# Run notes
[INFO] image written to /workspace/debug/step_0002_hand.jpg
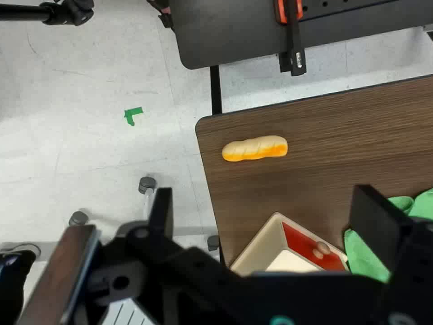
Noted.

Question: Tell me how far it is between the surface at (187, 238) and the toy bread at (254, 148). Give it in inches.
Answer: 39.8 inches

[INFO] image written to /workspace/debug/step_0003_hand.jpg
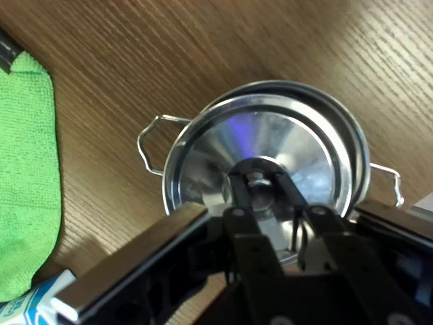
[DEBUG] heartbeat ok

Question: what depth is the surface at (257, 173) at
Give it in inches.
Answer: 6.6 inches

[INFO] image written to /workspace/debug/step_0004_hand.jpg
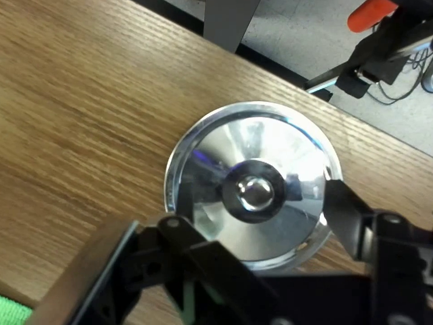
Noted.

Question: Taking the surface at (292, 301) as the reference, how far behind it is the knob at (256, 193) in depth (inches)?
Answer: 3.6 inches

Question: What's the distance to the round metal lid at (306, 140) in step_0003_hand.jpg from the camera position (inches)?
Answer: 6.9 inches

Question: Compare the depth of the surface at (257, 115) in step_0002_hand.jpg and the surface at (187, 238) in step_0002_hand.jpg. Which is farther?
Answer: The surface at (187, 238) in step_0002_hand.jpg

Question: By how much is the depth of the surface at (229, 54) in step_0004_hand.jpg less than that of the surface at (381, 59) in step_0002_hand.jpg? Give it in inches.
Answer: 35.9 inches

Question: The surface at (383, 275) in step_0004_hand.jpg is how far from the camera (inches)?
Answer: 3.5 inches

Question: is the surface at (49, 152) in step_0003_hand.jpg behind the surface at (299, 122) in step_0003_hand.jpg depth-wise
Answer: Yes

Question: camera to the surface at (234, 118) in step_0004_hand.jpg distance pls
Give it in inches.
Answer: 6.7 inches

